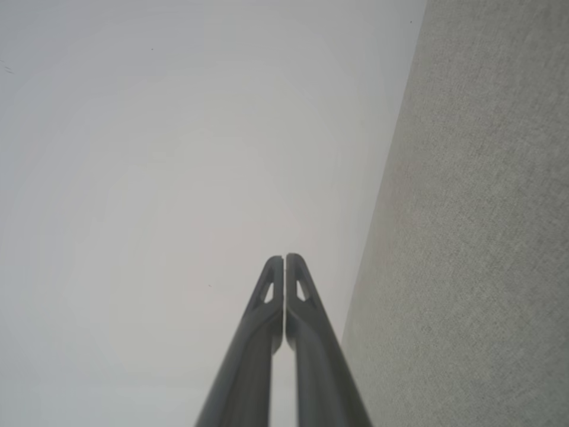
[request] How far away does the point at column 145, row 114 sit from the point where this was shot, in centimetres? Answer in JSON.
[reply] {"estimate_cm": 44.5}
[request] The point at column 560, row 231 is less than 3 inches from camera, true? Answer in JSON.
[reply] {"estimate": false}
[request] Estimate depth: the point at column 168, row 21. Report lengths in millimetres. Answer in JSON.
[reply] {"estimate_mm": 398}
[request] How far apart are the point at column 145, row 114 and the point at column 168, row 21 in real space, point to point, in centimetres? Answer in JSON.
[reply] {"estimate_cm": 13.5}
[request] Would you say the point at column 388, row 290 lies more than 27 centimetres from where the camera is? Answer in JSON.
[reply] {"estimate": true}
